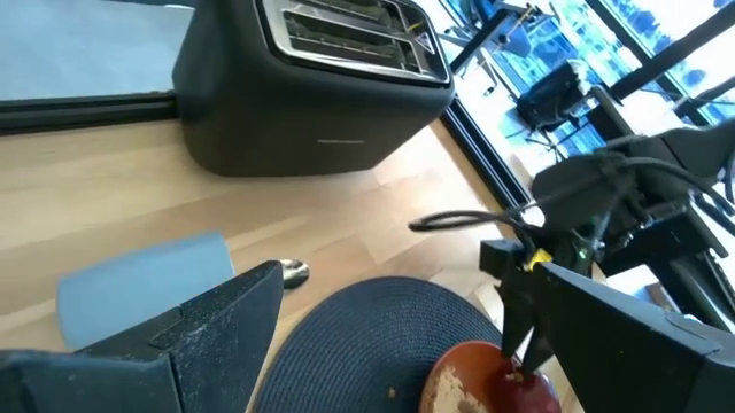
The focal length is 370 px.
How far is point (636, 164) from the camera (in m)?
0.33
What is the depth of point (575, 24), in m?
2.96
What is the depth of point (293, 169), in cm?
40.4
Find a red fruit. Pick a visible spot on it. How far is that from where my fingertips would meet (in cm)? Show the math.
Where the fingertips would meet: pixel (405, 275), depth ≈ 11.0 cm
Red fruit: pixel (524, 395), depth ≈ 39.3 cm
Ahead = object depth − fingertip depth = 39.3 − 11.0 = 28.3 cm
Right of the fingertips ≈ 15.3 cm
Down from the fingertips ≈ 17.8 cm
Straight-line distance = √(ahead² + right² + down²) = √(28.3² + 15.3² + 17.8²) = 36.8 cm
